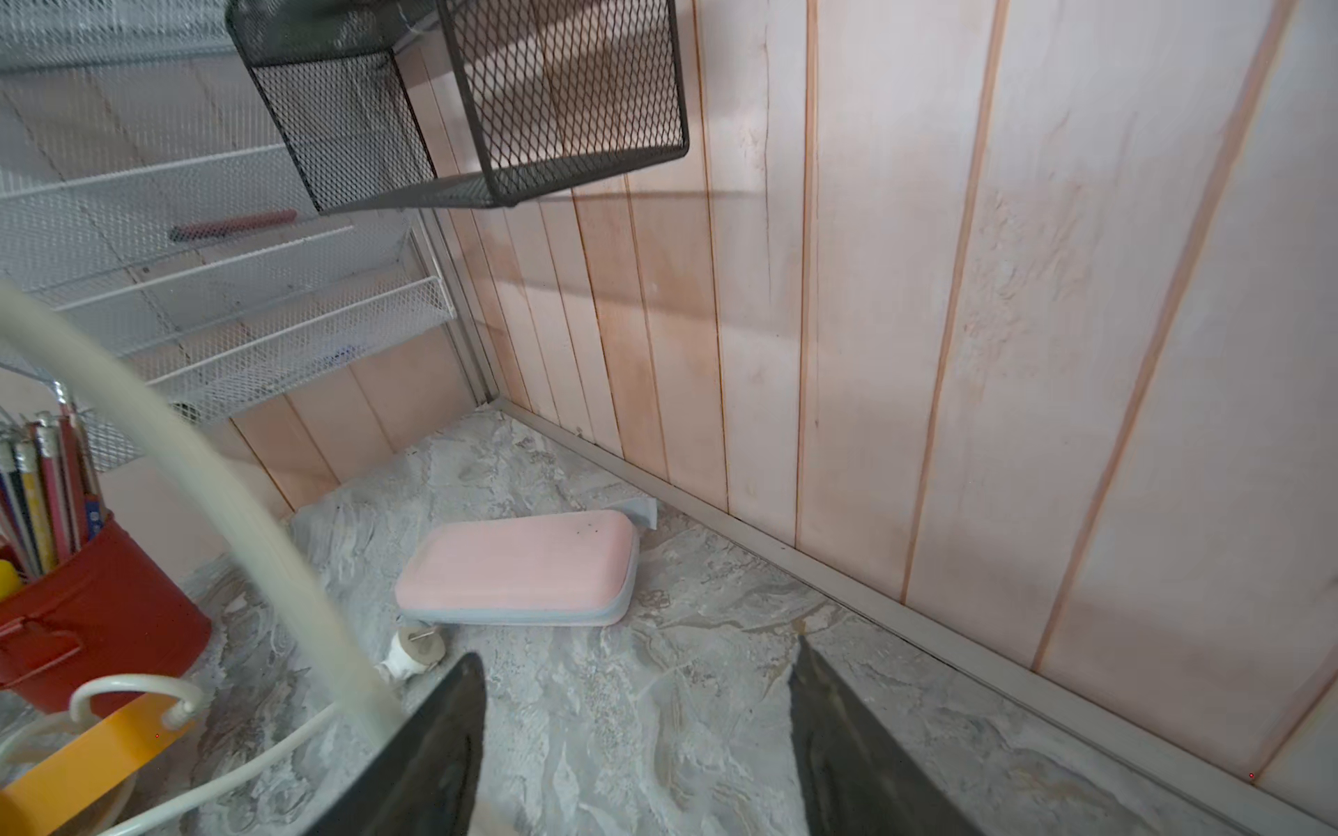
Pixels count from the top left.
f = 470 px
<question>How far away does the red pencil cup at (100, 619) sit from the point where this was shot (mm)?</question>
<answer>Estimated at 312 mm.</answer>
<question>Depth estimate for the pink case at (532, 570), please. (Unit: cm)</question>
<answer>Roughly 31.9 cm from the viewpoint.</answer>
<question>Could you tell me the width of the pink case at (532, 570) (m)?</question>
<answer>Probably around 0.072 m.</answer>
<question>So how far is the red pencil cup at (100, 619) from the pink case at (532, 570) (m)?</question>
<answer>Roughly 0.289 m in a straight line.</answer>
